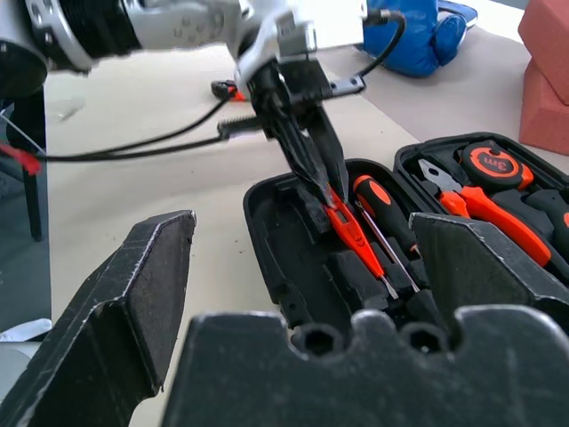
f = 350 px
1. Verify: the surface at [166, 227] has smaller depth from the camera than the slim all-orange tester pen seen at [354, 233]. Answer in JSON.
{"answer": true}
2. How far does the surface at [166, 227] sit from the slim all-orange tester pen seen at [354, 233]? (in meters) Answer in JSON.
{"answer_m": 0.206}
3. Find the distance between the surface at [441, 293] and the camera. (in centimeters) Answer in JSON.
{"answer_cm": 8.8}
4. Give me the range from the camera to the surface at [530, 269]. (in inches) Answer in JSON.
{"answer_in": 2.5}
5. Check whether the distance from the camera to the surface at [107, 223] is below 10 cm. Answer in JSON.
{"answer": false}
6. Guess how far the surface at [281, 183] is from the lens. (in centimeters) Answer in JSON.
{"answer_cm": 30.3}
